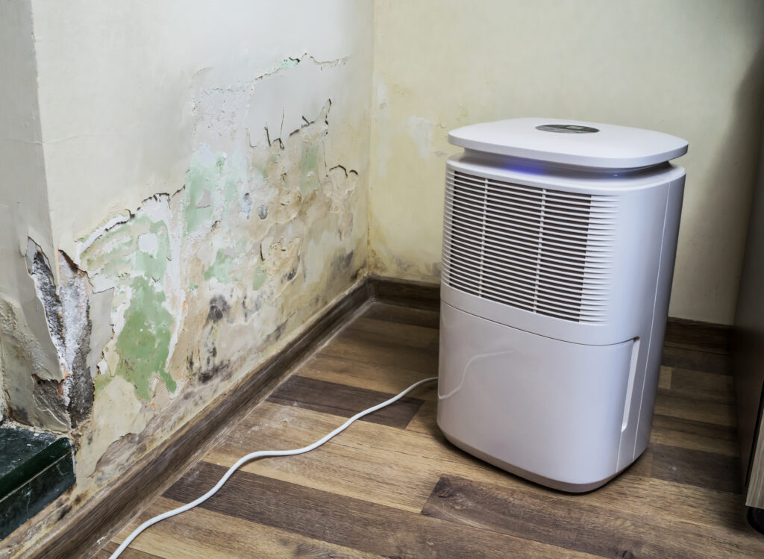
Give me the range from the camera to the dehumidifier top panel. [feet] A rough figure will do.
about 5 ft
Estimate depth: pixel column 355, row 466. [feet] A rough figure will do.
about 5 ft
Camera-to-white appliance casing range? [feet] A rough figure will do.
about 5 ft
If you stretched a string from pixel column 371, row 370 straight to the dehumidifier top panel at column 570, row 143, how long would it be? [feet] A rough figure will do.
about 2 ft
